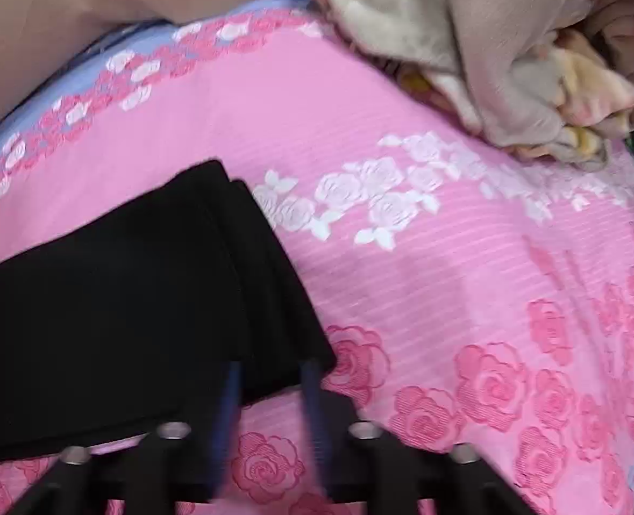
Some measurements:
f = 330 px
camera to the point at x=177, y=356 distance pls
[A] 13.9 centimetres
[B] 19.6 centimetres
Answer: A
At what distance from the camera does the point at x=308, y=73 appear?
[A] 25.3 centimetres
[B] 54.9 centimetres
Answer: A
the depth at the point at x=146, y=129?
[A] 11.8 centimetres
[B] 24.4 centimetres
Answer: B
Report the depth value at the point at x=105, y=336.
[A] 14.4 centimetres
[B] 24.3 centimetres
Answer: A
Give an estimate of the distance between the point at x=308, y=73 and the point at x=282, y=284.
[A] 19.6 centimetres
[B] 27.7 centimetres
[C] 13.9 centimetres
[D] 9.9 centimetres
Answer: A
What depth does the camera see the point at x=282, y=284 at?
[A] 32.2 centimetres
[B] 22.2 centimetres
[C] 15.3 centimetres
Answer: C
